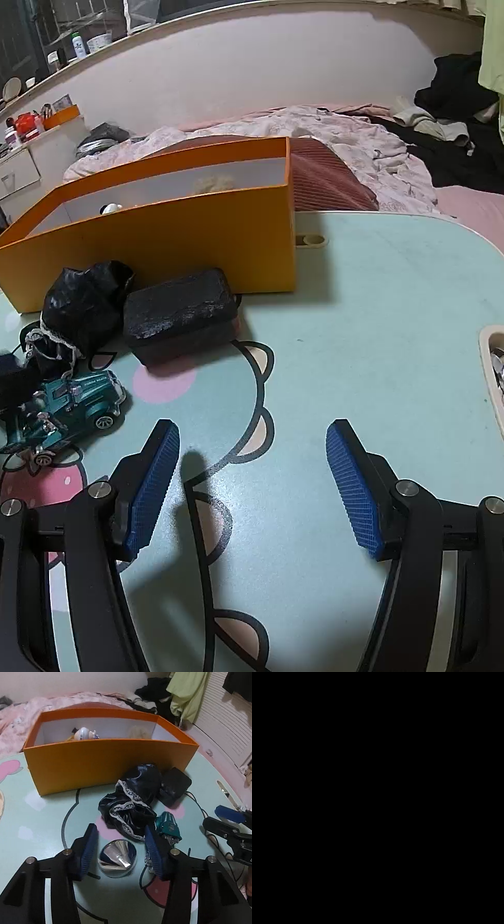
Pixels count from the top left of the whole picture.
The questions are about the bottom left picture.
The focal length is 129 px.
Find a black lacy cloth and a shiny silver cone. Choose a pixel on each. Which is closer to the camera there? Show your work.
Black lacy cloth: at (132, 806), depth ≈ 11.6 cm
Shiny silver cone: at (118, 858), depth ≈ 9.5 cm
Compare the depths: 9.5 < 11.6
Closer: shiny silver cone
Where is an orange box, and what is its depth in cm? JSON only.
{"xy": [108, 762], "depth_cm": 13.3}
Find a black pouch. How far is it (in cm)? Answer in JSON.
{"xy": [142, 786], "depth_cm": 12.1}
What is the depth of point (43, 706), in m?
0.43
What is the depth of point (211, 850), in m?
0.13
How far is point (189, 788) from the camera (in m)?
0.20
